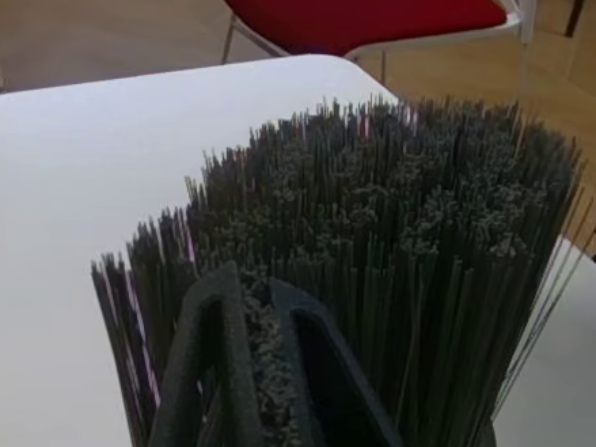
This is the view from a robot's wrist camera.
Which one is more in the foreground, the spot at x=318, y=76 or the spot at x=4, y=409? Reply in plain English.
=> The spot at x=4, y=409, I think.
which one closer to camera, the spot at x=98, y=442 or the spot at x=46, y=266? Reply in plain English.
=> The spot at x=98, y=442 is closest.
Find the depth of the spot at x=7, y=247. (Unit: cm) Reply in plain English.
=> Depth: 41 centimetres.
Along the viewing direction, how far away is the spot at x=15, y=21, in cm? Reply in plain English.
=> It's 244 centimetres away.
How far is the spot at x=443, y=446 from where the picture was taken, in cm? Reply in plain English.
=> The camera is 14 centimetres from the spot at x=443, y=446.
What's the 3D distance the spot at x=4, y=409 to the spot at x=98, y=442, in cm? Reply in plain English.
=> ~4 centimetres
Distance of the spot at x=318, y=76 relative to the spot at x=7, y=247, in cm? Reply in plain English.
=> That's roughly 26 centimetres.
